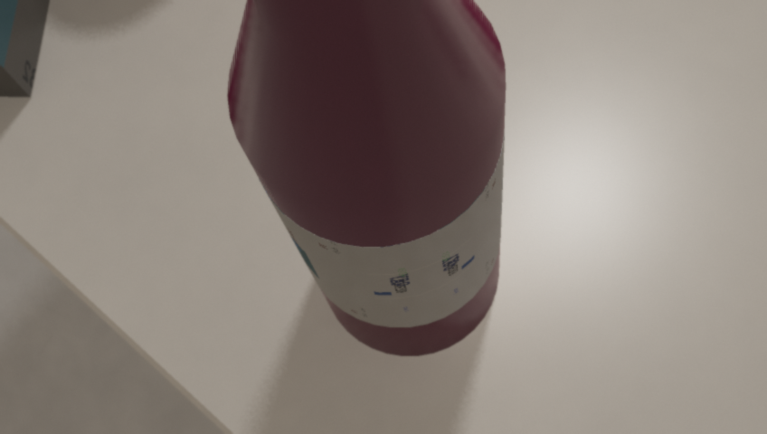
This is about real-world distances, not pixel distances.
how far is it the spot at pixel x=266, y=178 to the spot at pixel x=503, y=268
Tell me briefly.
Approximately 0.15 metres.
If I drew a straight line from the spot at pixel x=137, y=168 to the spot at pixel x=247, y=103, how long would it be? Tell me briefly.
Straight line: 0.18 metres.
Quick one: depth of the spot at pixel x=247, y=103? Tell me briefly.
Around 0.20 metres.
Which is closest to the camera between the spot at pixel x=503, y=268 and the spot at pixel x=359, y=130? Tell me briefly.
Should be the spot at pixel x=359, y=130.
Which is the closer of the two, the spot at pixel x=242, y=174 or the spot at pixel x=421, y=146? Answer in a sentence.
The spot at pixel x=421, y=146 sits closer.
